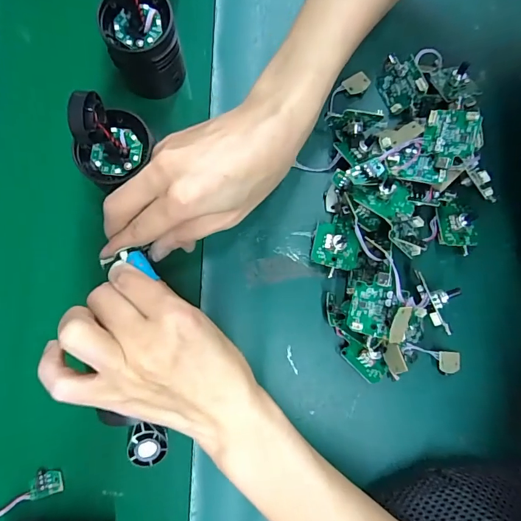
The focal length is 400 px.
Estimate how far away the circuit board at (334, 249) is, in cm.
31.3
